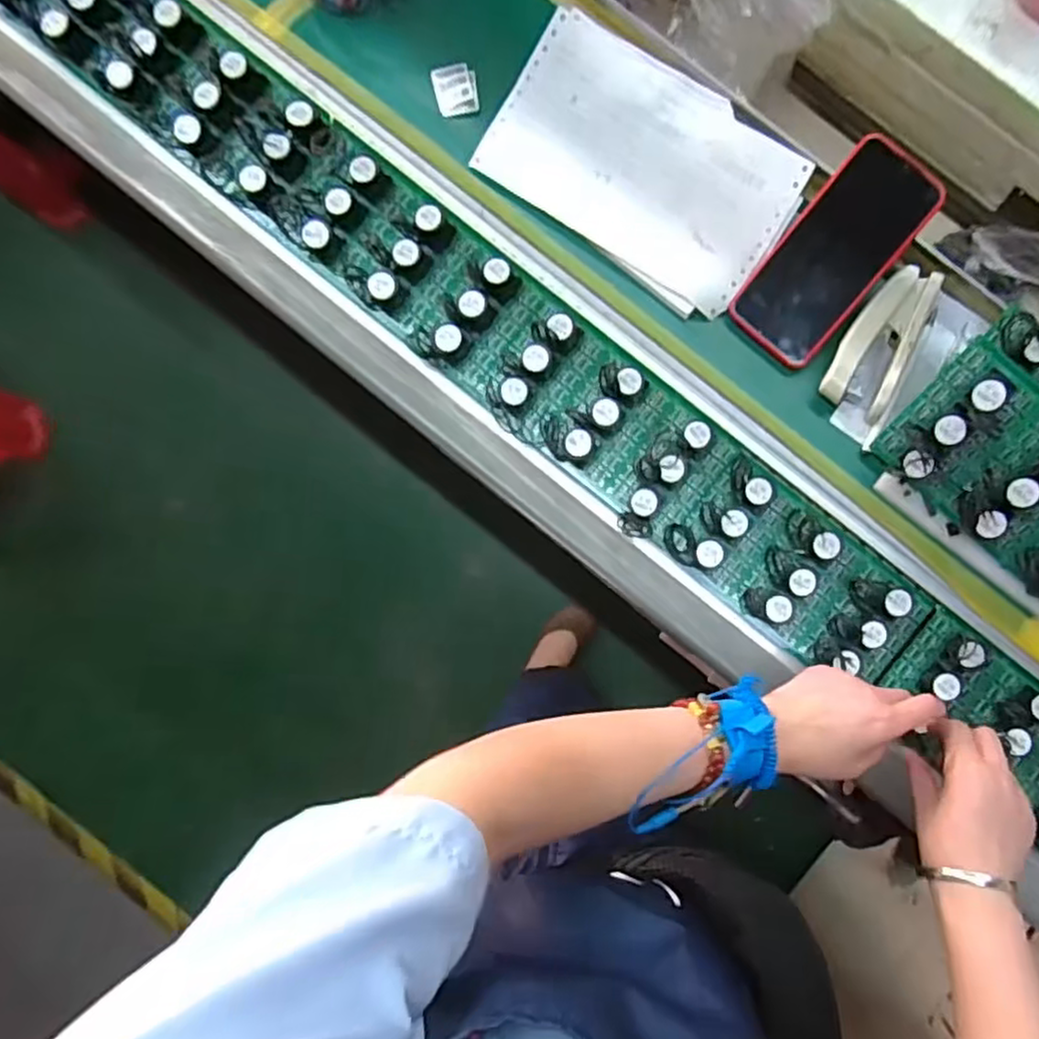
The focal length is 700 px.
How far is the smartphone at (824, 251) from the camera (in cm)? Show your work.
Edge pixels: (915, 159), (758, 346)
True size across the line of sight: about 18.8 cm
Apparent size = sqrt((915 - 758)^2 + (346 - 159)^2) = 244 px
Distance = focal length * true size / apparent size = 700 * 18.8 / 244 = 53.9 cm
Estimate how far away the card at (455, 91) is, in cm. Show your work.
Edge pixels: (450, 64), (460, 118)
True size across the line of sight: about 4.4 cm
Apparent size = sqrt((460 - 450)^2 + (118 - 64)^2) = 55 px
Distance = focal length * true size / apparent size = 700 * 4.4 / 55 = 56.0 cm
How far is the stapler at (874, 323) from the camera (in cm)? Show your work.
Edge pixels: (942, 273), (867, 421)
True size across the line of sight: about 12.9 cm
Apparent size = sqrt((942 - 867)^2 + (421 - 273)^2) = 166 px
Distance = focal length * true size / apparent size = 700 * 12.9 / 166 = 54.4 cm
